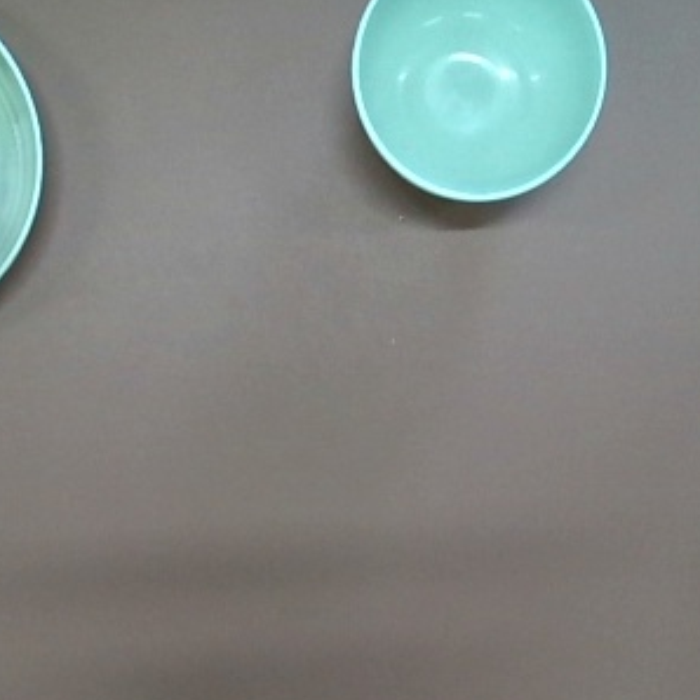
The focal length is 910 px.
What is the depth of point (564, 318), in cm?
54.4
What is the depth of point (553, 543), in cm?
56.0
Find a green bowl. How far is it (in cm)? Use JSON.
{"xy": [480, 57], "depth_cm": 51.0}
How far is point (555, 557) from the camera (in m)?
0.561
